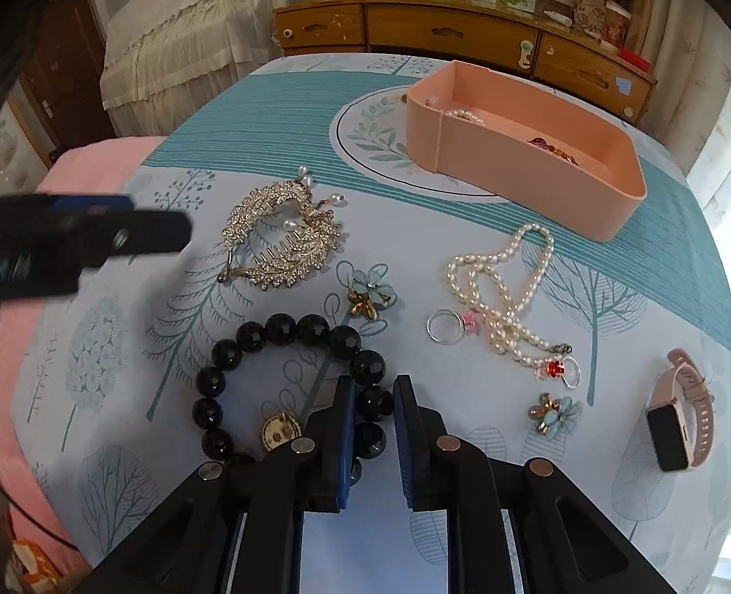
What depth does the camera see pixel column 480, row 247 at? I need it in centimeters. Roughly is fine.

About 16 cm

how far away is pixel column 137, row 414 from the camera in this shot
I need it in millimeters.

About 127 mm

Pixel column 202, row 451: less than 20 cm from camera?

Yes

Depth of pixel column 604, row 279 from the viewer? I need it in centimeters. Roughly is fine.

About 14 cm

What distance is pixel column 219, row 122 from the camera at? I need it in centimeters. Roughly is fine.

About 27 cm

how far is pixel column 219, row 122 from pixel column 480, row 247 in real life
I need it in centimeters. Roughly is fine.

About 31 cm

